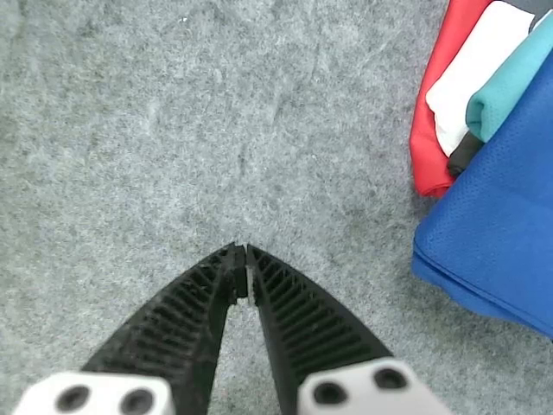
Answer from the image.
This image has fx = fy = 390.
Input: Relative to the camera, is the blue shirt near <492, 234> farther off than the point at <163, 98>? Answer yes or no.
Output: no
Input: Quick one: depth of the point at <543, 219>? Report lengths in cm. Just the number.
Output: 13.7
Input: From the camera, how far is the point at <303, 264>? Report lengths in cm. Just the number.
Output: 21.0
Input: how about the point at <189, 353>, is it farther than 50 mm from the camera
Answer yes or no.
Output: yes
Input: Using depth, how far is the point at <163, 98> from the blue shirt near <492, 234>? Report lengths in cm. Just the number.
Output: 15.4
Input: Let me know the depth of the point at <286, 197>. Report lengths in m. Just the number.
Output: 0.204
